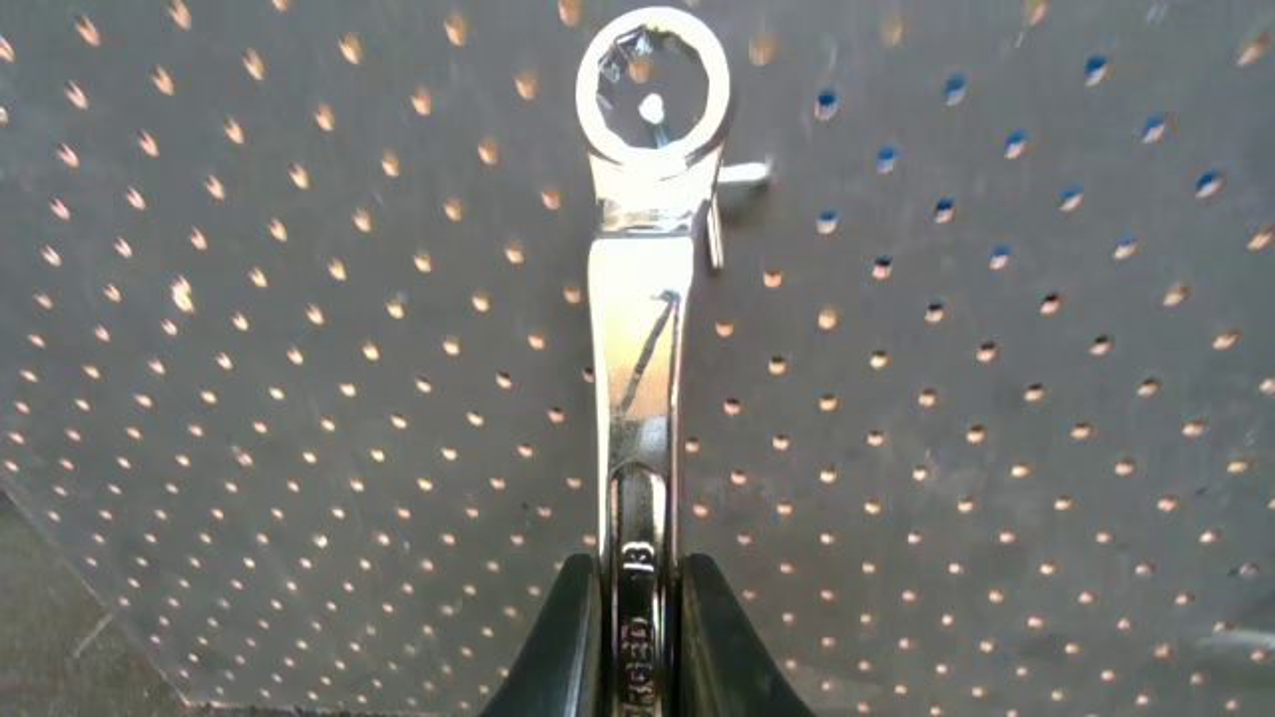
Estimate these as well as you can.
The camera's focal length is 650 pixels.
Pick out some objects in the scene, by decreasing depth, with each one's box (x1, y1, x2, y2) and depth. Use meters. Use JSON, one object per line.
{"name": "black perforated pegboard", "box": [0, 0, 1275, 717], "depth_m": 0.169}
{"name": "metal pegboard hook", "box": [638, 94, 771, 273], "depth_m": 0.149}

